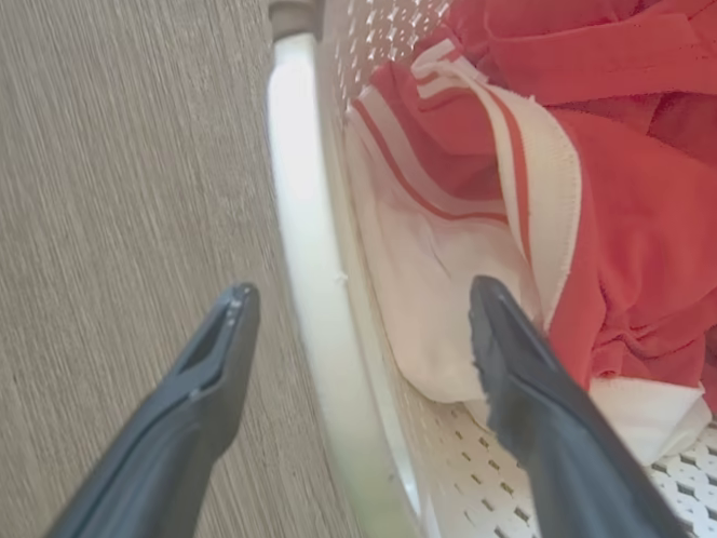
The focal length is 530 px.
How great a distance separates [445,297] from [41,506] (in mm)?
223

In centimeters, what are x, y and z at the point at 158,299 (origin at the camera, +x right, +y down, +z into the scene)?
(-9.6, 1.4, 25.9)

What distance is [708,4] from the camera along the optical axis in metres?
0.169

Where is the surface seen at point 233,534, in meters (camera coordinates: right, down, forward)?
(-0.062, 0.131, 0.274)

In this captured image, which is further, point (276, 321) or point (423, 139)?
point (276, 321)

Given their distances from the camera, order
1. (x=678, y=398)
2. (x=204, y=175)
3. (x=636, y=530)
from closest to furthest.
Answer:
(x=636, y=530), (x=678, y=398), (x=204, y=175)

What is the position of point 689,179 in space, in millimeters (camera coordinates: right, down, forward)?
(118, -32, 182)

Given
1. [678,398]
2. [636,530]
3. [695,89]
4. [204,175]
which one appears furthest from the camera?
[204,175]

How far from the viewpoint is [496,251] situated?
7.55 inches

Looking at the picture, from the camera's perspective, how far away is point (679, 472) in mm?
195

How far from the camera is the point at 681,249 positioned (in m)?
0.185

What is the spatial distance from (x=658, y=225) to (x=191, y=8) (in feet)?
0.748

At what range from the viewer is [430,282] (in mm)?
213

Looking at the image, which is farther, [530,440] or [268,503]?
[268,503]

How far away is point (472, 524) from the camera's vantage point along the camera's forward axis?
0.168 meters

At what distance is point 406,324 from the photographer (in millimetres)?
214

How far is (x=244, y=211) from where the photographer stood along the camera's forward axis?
0.258 meters

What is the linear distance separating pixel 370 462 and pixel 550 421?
4.0cm

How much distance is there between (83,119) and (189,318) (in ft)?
0.352

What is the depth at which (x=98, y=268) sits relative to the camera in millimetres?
256

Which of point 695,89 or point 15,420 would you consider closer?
point 695,89

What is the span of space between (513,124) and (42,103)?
223mm

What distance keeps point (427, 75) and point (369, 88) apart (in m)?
0.023
